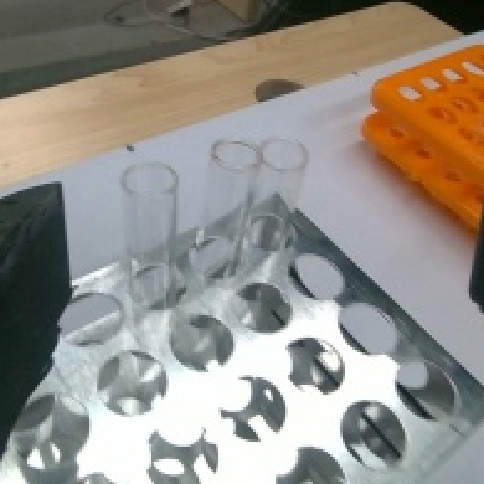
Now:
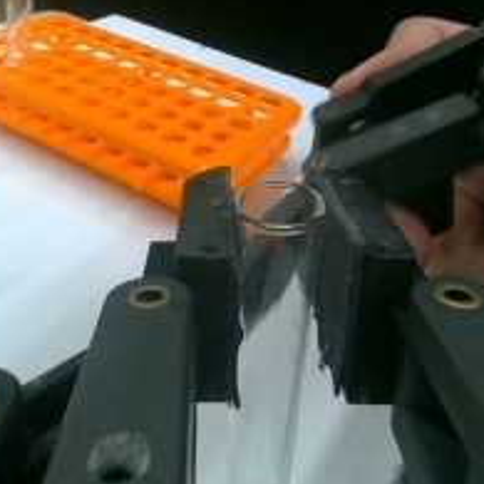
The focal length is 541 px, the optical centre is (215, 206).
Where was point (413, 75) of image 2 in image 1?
out of view
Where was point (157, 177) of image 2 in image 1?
out of view
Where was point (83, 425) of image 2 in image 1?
on the gripper
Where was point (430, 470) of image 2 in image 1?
on the gripper
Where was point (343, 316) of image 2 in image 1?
on the gripper
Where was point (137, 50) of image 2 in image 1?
out of view
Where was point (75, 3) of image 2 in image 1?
out of view
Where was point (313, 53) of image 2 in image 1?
out of view
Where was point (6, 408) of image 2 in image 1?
on the gripper
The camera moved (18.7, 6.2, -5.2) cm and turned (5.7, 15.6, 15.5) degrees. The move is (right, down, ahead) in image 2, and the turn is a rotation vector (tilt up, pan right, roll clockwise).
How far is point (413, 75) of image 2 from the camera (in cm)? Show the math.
Match in image 1: out of view, so can't triangulate
Estimated depth ≈ 16.7 cm
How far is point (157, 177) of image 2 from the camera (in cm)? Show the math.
Match in image 1: out of view, so can't triangulate
Estimated depth ≈ 34.3 cm
